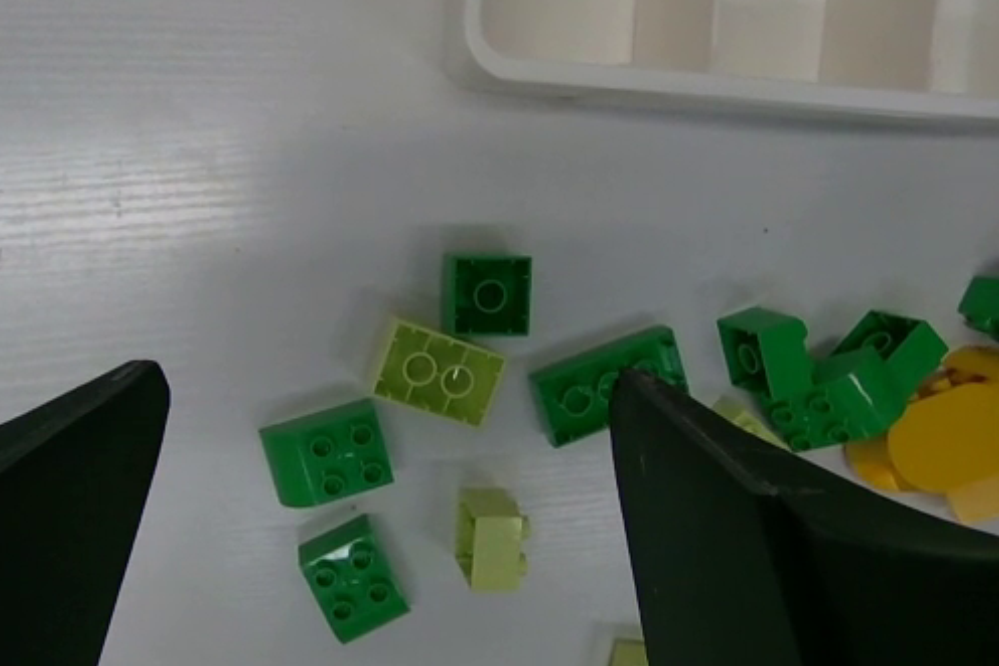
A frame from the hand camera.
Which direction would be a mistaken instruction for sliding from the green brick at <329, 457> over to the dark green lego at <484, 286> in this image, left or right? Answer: left
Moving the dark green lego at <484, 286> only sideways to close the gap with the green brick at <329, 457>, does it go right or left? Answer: left
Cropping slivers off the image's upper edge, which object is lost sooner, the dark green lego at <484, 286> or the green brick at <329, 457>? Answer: the dark green lego
